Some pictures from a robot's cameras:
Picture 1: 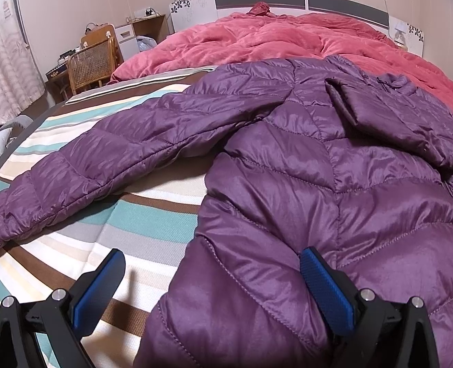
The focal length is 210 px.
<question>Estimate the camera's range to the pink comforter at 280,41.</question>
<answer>49.1 cm</answer>
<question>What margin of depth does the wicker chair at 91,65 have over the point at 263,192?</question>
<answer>84.0 cm</answer>
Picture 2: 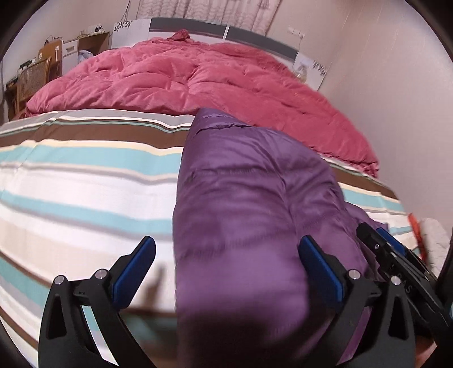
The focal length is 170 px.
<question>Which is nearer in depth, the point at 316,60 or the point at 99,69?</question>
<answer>the point at 99,69</answer>
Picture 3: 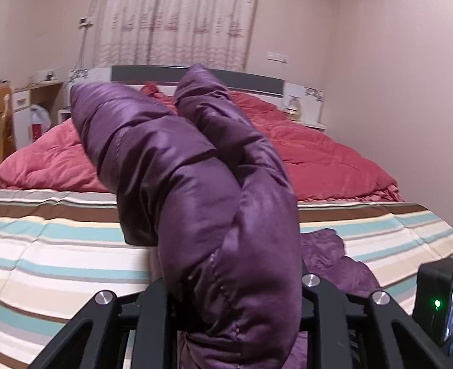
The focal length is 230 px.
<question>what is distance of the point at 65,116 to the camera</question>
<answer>191.6 cm</answer>
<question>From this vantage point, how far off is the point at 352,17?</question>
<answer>166.8 cm</answer>
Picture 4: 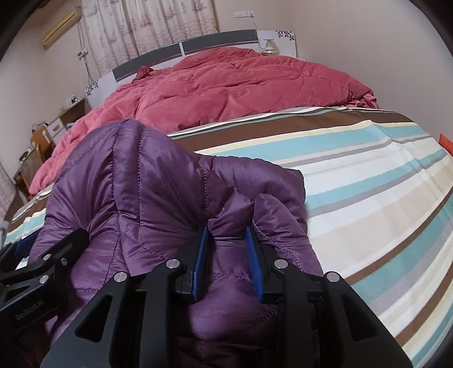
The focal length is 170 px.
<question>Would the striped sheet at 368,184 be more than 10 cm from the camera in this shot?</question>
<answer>yes</answer>
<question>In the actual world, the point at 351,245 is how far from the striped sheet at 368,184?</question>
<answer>9.0 cm</answer>
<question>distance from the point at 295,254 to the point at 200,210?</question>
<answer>6.7 cm</answer>
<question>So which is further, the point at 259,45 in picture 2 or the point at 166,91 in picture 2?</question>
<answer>the point at 259,45 in picture 2</answer>
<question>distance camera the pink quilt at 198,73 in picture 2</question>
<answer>60.0 cm</answer>
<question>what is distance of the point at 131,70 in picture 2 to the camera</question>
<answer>52.1 cm</answer>
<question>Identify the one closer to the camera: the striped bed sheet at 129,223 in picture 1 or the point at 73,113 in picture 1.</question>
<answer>the striped bed sheet at 129,223 in picture 1</answer>
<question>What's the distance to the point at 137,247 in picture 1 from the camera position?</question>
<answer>12.7 cm</answer>
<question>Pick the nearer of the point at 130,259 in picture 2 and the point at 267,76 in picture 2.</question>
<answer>the point at 130,259 in picture 2</answer>
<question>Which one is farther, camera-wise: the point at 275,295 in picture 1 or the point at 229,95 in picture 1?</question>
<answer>the point at 229,95 in picture 1</answer>
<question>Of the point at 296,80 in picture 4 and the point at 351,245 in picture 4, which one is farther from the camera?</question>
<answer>the point at 296,80 in picture 4</answer>
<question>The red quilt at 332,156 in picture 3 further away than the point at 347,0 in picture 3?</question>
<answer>no</answer>
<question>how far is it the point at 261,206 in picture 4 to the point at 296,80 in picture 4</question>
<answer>64.7 cm</answer>
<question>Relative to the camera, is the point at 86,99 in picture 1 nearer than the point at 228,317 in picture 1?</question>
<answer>no</answer>
